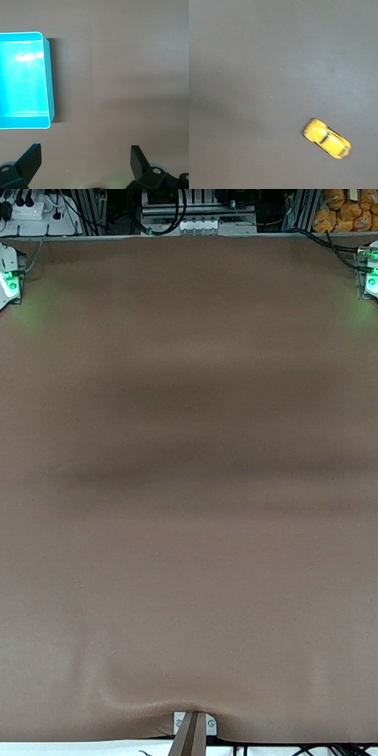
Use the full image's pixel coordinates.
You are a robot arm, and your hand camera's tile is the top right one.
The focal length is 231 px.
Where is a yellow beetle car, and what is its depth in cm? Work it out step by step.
Pixel: (327, 139)
Edge pixels: (307, 125), (348, 154)
Size in pixels = √((348 − 307)² + (154 − 125)²) = 50 px
Real size ≈ 11.3 cm
Depth = focal length × real size ÷ size in pixels = 231 × 11.3 ÷ 50 = 52.2 cm
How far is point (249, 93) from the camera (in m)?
0.493
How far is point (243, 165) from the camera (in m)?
0.531
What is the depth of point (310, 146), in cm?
51.7
